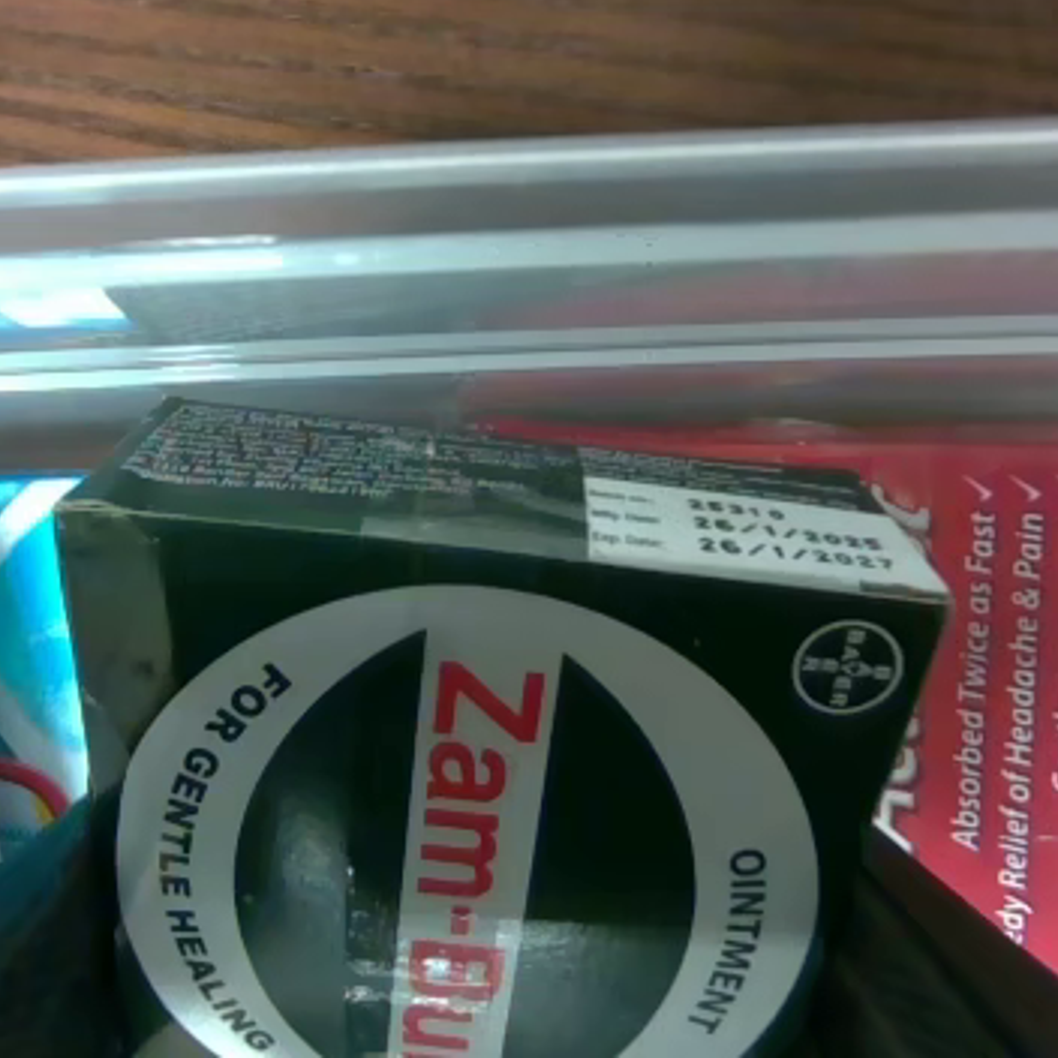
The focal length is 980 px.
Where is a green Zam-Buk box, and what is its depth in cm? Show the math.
Location: (506, 677)
Edge pixels: (91, 715), (877, 800)
Apparent size = √((877 - 91)² + (800 - 715)²) = 791 px
Physical size ≈ 6.0 cm
Depth = focal length × physical size / apparent size = 980 × 6.0 / 791 = 7.4 cm
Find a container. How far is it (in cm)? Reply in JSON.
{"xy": [1005, 290], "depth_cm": 13.7}
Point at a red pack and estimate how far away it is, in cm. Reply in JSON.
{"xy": [1047, 804], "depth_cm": 10.9}
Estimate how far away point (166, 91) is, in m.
0.143
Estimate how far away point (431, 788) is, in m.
0.075
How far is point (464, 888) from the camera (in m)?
0.077
